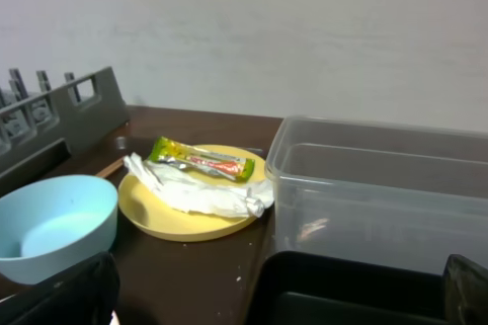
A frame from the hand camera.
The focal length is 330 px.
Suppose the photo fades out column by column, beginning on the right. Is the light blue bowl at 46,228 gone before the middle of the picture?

no

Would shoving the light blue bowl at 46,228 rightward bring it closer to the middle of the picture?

yes

